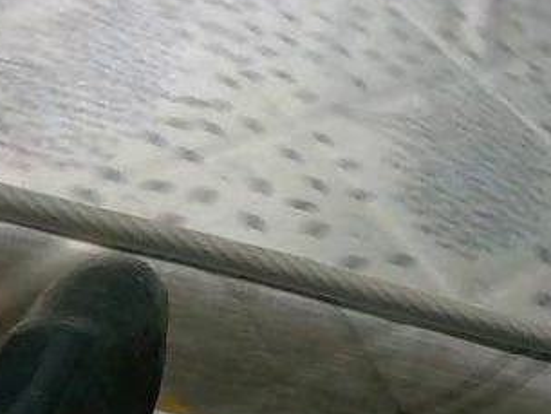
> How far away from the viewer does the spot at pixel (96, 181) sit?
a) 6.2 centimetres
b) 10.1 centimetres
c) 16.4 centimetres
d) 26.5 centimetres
d
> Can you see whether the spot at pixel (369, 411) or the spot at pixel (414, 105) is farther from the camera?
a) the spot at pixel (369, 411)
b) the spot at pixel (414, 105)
b
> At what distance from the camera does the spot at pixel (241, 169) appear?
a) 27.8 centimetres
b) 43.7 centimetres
a
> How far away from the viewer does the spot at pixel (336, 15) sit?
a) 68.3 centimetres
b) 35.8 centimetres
b
